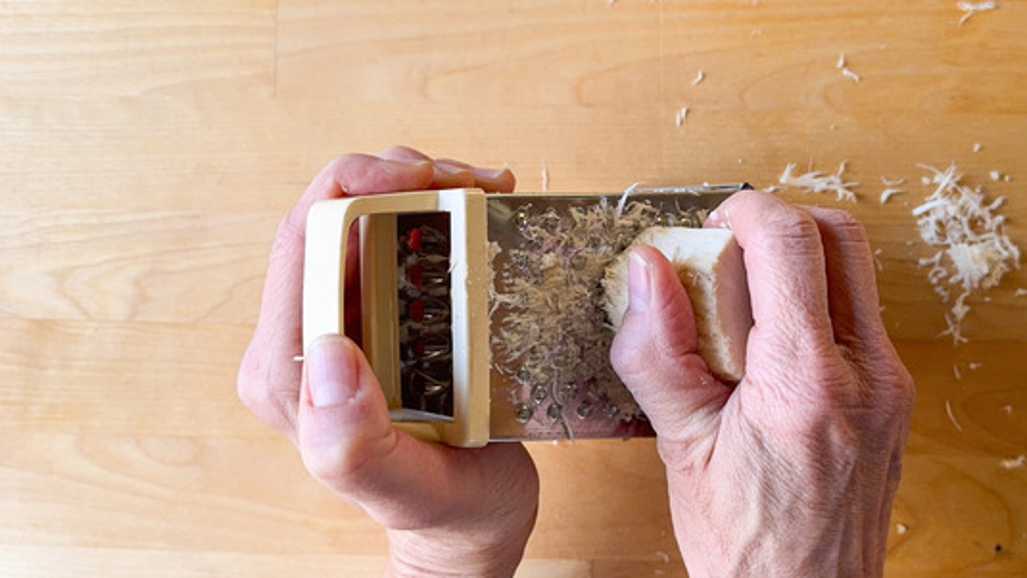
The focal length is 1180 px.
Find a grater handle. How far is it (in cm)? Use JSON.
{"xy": [459, 283], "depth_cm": 49.4}
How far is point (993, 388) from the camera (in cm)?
66.7
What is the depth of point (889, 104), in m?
0.674
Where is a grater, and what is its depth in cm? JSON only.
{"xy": [488, 304], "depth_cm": 49.9}
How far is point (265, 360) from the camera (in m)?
0.594
